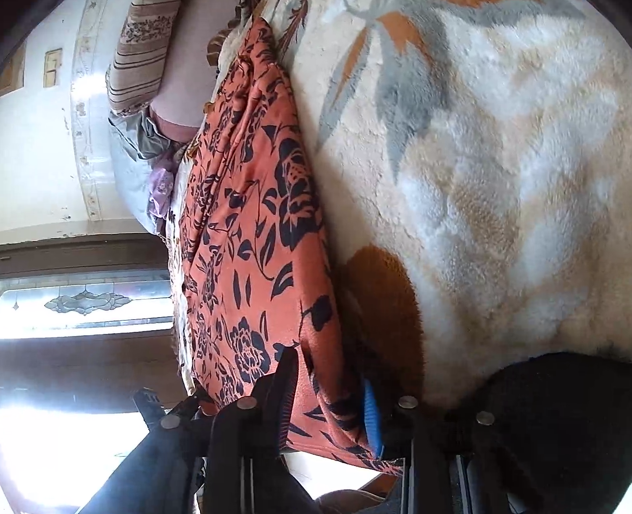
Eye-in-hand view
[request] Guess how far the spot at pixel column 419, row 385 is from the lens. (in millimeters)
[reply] 87
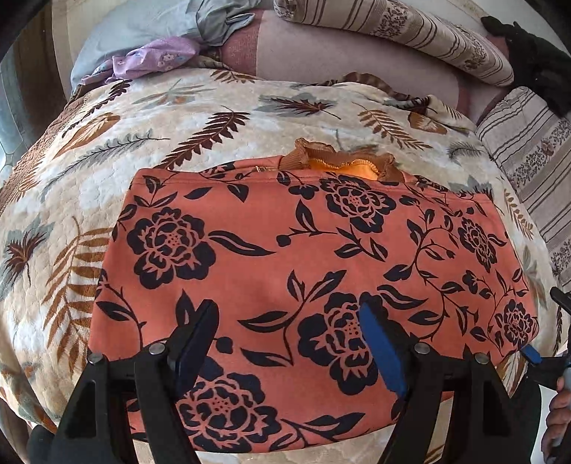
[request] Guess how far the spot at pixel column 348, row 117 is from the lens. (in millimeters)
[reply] 377
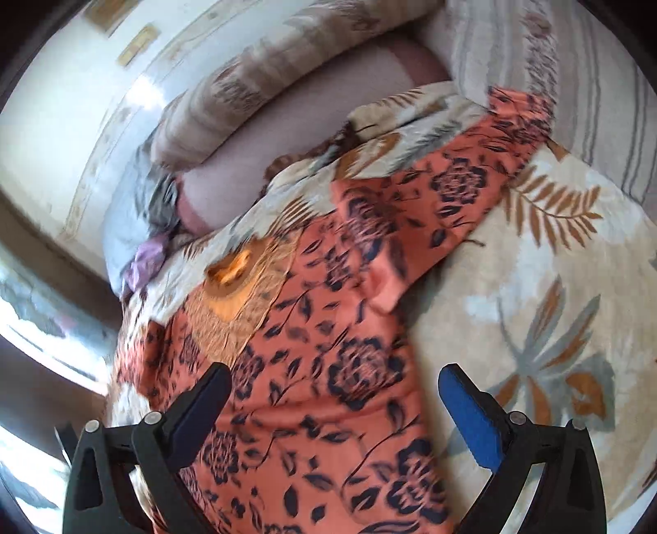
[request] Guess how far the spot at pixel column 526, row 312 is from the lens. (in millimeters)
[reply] 142
